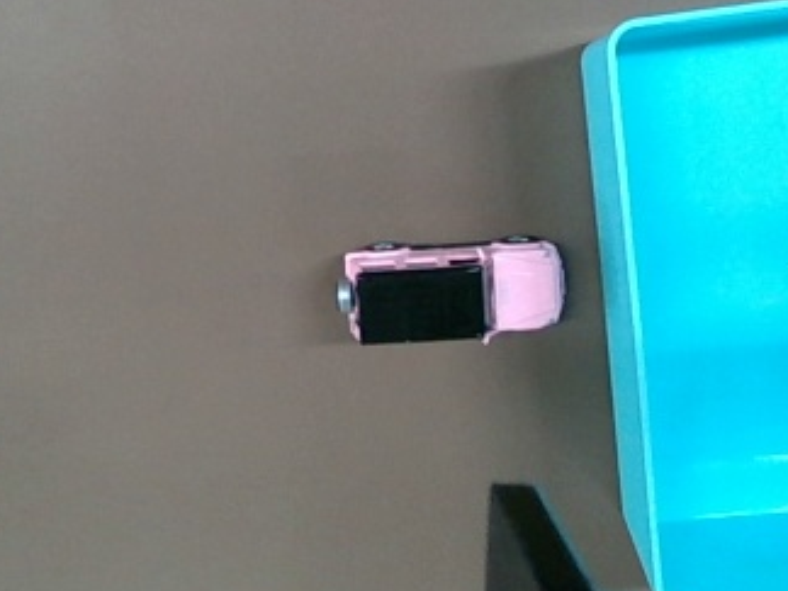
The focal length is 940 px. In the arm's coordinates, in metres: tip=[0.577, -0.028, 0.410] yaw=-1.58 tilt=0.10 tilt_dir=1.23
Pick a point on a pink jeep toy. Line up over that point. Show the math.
Pink jeep toy: at (463, 288)
Where the gripper would land: (324, 198)
Gap right in the image ≈ 0.078 m
Gap up in the image ≈ -0.045 m
Image right, in the arm's axes = (cos(yaw), sin(yaw)) = (cos(-1.58), sin(-1.58)) = (-0.009, -1.000)
Image up, in the arm's axes = (-sin(yaw), cos(yaw)) = (1.000, -0.009)
Move = gap right × image right + gap up × image up = 0.078 × (-0.009, -1.000) + (-0.045) × (1.000, -0.009) = (-0.046, -0.078) m
New position = tip + move = (0.577, -0.028) + (-0.046, -0.078) = (0.531, -0.106) m
Length of the move = √((-0.046)² + (-0.078)²) = 0.091 m
Lined up before the move (within 0.02 m)? 0.091 ≥ 0.02, so no
